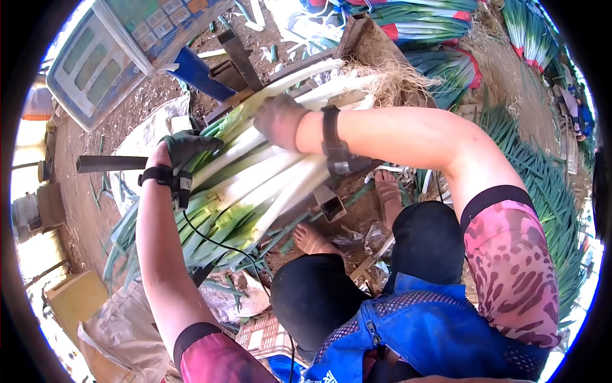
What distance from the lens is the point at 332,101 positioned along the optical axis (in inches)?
15.58

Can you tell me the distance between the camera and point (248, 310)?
2.515ft

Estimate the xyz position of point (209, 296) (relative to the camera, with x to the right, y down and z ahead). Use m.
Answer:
(-0.512, 0.506, 0.810)

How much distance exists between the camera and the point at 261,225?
1.144 ft

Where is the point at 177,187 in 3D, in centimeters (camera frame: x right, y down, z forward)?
(-22.5, -1.6, 27.8)

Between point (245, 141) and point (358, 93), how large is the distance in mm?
270

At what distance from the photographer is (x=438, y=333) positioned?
12.8 cm

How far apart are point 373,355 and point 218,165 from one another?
39.5cm

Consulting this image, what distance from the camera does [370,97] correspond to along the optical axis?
340 mm

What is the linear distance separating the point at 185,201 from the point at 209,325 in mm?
215

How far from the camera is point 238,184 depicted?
0.349 meters

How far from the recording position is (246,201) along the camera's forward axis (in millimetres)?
348

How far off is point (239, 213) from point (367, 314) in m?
0.280

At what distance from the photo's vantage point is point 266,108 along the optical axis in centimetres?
30.9

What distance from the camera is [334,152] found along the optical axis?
261 mm

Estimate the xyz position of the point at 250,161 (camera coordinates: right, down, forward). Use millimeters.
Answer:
(-118, -70, 376)
